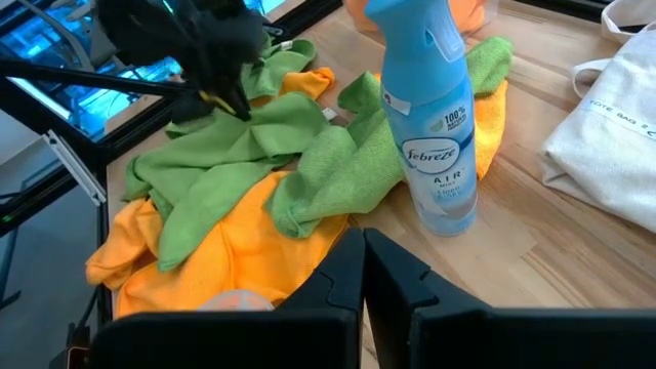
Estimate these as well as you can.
Judge whether the spot at pixel <207, 82> lies more than 91 centimeters away from the camera.
no
The spot at pixel <106, 311> is how far from the camera?
The spot at pixel <106, 311> is at a depth of 43.1 centimeters.
How far does the spot at pixel <455, 293> lie from the point of view of this shot?
The z-distance from the camera to the spot at pixel <455, 293> is 6.4 centimeters.
Find the depth of the spot at pixel <528, 242>.
From the viewpoint of this photo, the spot at pixel <528, 242> is 30.1 centimeters away.
So how far is the spot at pixel <462, 248> from the spot at pixel <528, 242>?
The segment joining the spot at pixel <462, 248> and the spot at pixel <528, 242> has a length of 5.7 centimeters.
What's the camera depth reading for the spot at pixel <610, 190>?
By my estimate, the spot at pixel <610, 190> is 27.6 centimeters from the camera.
